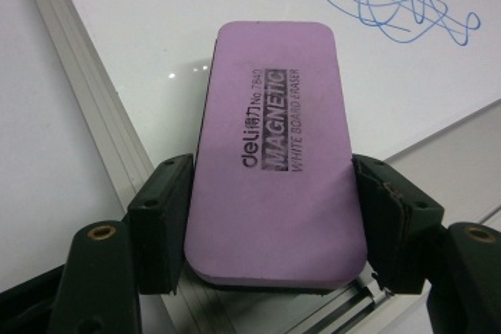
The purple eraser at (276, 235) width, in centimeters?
Best guess: 5 centimeters.
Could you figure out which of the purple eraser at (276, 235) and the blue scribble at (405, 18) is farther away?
The blue scribble is deeper.
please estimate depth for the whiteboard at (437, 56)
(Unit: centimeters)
20 centimeters.
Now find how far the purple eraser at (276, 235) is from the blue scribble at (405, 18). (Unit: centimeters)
Estimated: 21 centimeters.
